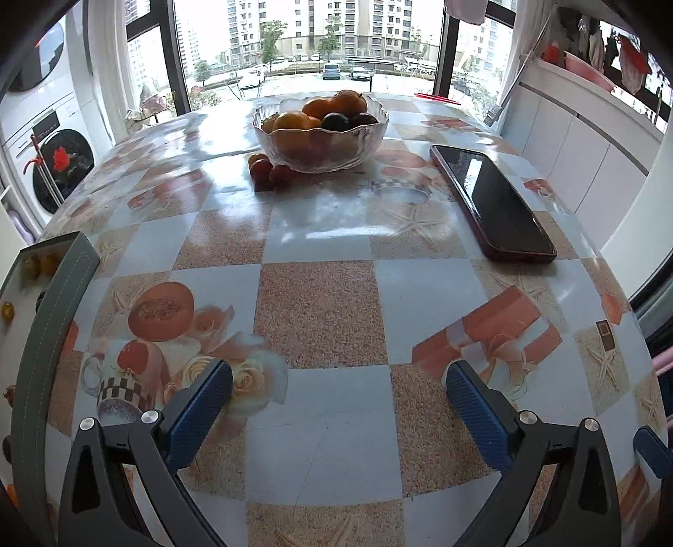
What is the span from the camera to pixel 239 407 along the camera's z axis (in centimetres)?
10.0

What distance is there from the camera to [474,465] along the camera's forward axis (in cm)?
7.9

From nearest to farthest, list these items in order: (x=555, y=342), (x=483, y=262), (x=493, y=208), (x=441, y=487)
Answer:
1. (x=441, y=487)
2. (x=555, y=342)
3. (x=483, y=262)
4. (x=493, y=208)

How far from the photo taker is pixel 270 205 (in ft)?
0.623

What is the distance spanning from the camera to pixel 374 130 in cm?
18.4

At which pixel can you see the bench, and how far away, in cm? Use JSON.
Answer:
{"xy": [320, 320], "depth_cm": 12.7}

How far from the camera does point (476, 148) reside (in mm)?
268

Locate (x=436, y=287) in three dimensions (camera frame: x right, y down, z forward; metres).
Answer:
(0.055, 0.000, 0.137)

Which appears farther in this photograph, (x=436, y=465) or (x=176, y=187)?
(x=176, y=187)

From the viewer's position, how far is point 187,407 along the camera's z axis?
0.071 m

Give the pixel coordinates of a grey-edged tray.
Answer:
(51,320)

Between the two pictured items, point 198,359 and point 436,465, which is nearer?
point 436,465

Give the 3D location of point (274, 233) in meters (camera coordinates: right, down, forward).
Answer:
(-0.043, -0.036, 0.168)

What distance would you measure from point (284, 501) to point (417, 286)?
12.4 centimetres

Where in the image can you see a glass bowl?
[321,145]

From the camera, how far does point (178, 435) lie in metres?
0.061

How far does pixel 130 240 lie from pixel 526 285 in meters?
0.317

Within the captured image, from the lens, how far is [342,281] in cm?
14.1

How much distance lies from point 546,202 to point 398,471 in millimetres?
278

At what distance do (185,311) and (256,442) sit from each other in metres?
0.085

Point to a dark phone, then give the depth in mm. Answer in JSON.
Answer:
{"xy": [490, 202], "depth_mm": 177}
